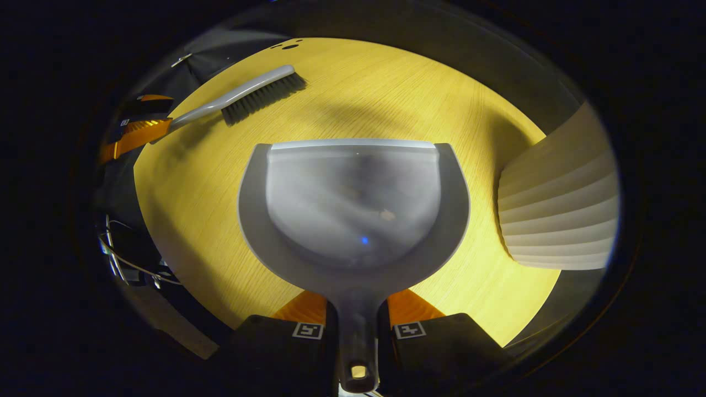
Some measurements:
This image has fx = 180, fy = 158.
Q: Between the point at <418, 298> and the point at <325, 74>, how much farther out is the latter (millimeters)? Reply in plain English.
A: Relative to the point at <418, 298>, the point at <325, 74> is further back by 137 mm.
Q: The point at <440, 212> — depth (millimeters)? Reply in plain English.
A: The range from the camera to the point at <440, 212> is 151 mm.
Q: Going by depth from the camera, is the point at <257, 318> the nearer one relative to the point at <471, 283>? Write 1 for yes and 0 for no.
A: 1
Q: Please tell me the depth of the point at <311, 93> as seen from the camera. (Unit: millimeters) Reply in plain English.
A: From the viewpoint of this photo, the point at <311, 93> is 216 mm away.
